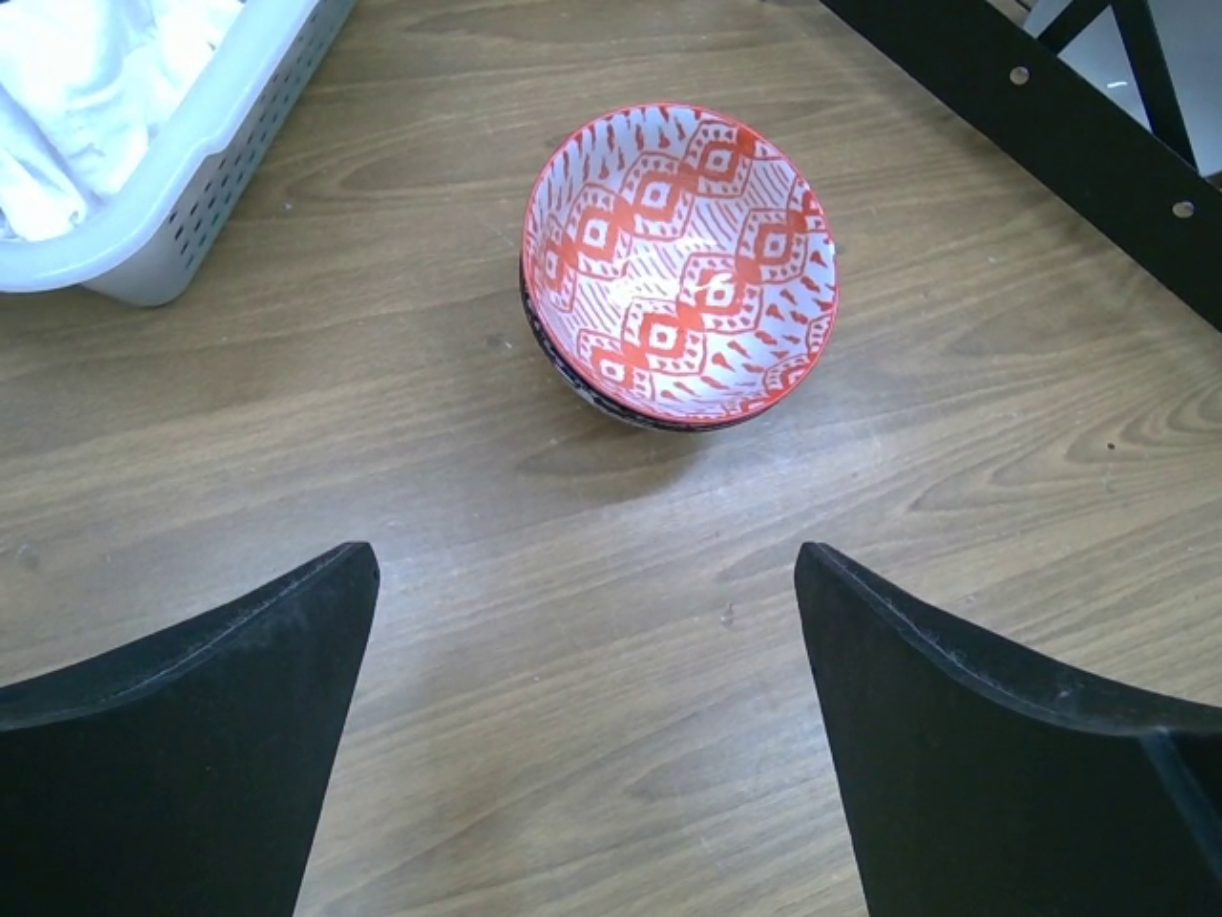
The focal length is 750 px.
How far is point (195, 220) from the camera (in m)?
0.273
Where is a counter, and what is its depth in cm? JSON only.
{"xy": [573, 746], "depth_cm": 29.1}
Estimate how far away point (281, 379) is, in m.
0.304
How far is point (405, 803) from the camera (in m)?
0.276
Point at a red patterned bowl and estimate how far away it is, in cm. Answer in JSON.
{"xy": [678, 258], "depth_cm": 30.9}
